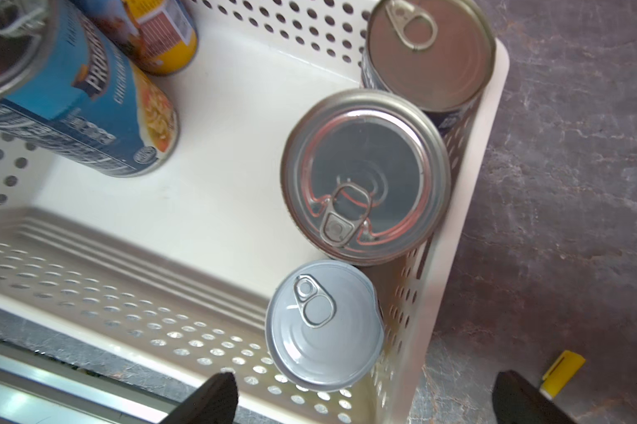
* **closer to camera (the yellow-capped marker at column 571, row 361 vs the brown-topped can at column 430, row 42):** The brown-topped can.
* **the silver-topped can at column 325, row 335 width:** 7.3 centimeters.
* **the silver-topped can at column 325, row 335 camera depth:** 17.5 centimeters.
